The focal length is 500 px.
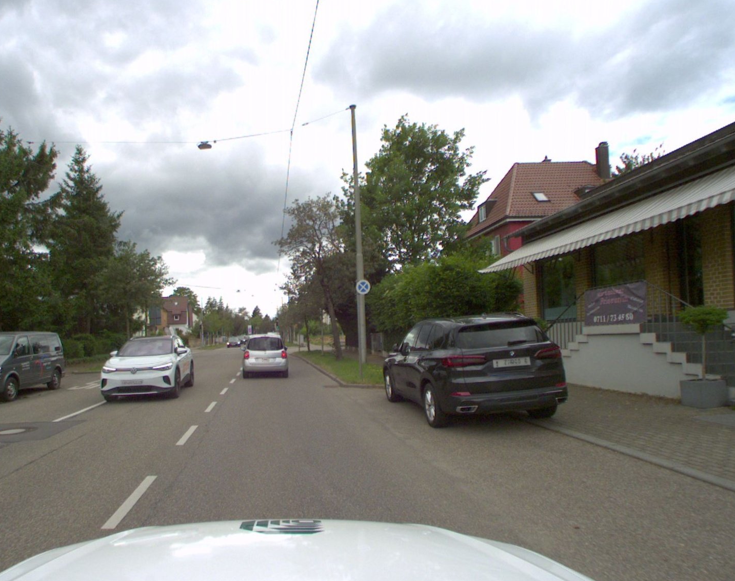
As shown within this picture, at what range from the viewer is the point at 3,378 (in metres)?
11.8

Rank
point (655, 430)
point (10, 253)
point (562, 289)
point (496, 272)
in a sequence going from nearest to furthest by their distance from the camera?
point (655, 430) < point (496, 272) < point (562, 289) < point (10, 253)

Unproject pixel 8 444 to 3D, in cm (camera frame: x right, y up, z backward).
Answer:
(-558, -235, -669)

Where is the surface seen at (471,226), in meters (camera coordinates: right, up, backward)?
(5.70, 3.63, -31.51)

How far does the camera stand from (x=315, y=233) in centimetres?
2311

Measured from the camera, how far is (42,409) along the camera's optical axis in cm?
1058

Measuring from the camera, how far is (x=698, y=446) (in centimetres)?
644

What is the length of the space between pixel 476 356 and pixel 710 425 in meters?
3.04

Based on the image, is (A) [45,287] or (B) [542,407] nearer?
(B) [542,407]

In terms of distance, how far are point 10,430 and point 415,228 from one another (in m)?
23.2

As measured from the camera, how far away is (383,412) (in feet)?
32.1

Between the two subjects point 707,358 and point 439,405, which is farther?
point 707,358

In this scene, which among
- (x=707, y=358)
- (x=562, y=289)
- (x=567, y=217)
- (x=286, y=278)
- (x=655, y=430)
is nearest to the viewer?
(x=655, y=430)

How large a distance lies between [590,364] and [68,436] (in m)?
10.9

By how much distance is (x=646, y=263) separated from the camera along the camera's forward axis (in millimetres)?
12763

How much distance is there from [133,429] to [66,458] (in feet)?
6.06

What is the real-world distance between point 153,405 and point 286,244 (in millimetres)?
11963

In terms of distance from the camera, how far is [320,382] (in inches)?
625

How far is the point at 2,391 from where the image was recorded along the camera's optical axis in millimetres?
11620

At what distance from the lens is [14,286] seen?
20664mm

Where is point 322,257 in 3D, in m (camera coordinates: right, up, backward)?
(-2.21, 1.43, -22.51)

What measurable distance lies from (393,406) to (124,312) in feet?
96.6

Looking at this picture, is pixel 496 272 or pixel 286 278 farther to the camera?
pixel 286 278
